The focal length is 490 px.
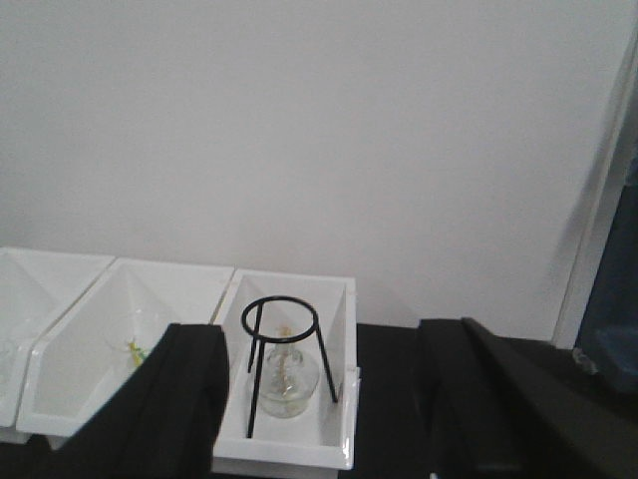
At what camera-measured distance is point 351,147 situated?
62.7 cm

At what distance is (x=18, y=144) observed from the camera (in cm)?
66.5

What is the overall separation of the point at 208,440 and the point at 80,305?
1.729 ft

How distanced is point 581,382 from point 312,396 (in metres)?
0.35

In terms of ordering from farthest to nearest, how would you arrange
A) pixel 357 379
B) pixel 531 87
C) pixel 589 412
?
pixel 531 87
pixel 357 379
pixel 589 412

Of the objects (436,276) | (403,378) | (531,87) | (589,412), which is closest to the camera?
(589,412)

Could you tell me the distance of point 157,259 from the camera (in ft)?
2.37

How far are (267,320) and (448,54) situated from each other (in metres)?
0.38

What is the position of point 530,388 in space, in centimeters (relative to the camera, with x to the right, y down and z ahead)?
(3.6, 2.7, 8.2)

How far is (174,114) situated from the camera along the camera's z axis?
2.065 ft

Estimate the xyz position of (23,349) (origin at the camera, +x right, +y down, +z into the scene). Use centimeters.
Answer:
(-29.3, 12.6, 49.2)

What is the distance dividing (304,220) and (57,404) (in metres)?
0.36

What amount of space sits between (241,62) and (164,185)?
0.20 meters

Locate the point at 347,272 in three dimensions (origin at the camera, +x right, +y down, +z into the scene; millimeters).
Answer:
(43, 71, 701)

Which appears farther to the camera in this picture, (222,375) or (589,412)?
(222,375)

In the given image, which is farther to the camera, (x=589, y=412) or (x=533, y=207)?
(x=533, y=207)

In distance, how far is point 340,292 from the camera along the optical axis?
24.76 inches

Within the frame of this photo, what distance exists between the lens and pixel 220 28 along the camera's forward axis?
58.3cm

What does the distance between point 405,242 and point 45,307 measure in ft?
1.65

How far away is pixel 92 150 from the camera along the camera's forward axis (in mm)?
659

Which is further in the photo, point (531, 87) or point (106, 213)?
point (106, 213)

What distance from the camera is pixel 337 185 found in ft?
2.13

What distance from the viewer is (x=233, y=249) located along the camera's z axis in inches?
27.68
